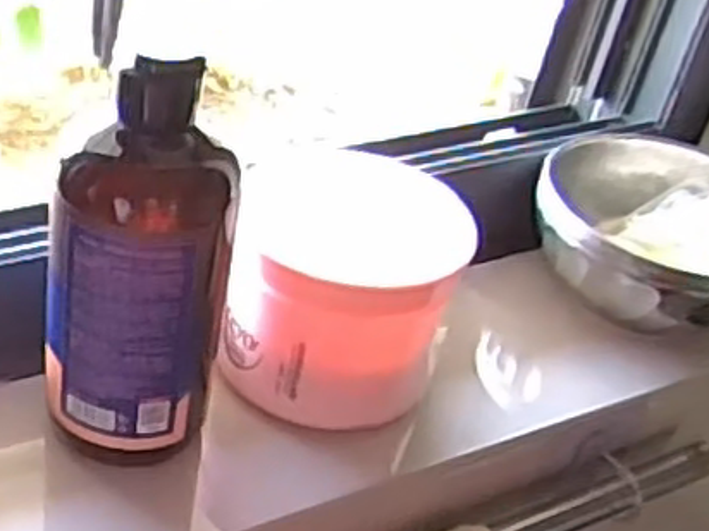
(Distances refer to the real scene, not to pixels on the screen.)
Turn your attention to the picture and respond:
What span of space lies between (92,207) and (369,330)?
141mm

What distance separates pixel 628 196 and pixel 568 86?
0.118m

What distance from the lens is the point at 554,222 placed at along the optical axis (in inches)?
22.86

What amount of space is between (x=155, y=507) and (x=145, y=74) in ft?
0.602

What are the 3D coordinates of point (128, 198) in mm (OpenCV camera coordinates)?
(-80, -24, 382)

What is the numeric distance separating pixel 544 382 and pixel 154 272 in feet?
0.910

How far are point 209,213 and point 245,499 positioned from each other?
0.175m

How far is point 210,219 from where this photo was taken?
0.393 metres

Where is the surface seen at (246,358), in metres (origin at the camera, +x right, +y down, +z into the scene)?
(-0.048, 0.041, 0.473)

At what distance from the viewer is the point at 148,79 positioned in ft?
1.211

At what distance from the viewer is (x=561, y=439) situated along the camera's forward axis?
1.750 feet

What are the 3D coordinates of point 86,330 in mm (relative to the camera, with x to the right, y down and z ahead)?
(-100, 24, 396)

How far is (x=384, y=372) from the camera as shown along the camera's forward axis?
1.577 ft

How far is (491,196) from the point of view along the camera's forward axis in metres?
0.609

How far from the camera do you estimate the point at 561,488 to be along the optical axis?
55.1 cm

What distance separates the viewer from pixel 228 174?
1.292ft

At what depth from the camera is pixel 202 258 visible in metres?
0.394
